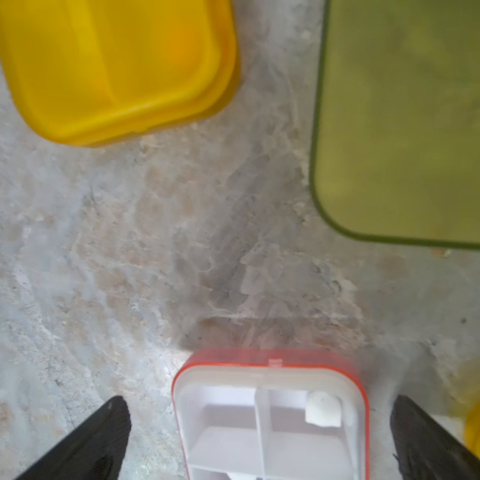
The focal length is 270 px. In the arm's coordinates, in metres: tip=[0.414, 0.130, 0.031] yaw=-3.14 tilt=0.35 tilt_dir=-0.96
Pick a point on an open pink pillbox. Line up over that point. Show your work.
Open pink pillbox: pixel (269, 420)
Spot straight below the gripper: (259, 395)
Error right in the picture ≈ 0.003 m
Error up in the picture ≈ -0.013 m
Picture right, in the arm's axes = (cos(yaw), sin(yaw)) = (cos(-3.14), sin(-3.14)) = (-1.000, -0.002)
Picture up, in the arm's axes = (-sin(yaw), cos(yaw)) = (0.002, -1.000)
Move = error right × picture right + error up × picture up = 0.003 × (-1.000, -0.002) + (-0.013) × (0.002, -1.000) = (-0.003, 0.013) m
Target = tip + move = (0.414, 0.130) + (-0.003, 0.013) = (0.411, 0.143) m
Length of the move = √((-0.003)² + 0.013²) = 0.013 m
Lined up already (within 0.02 m)? 0.013 < 0.02, so yes
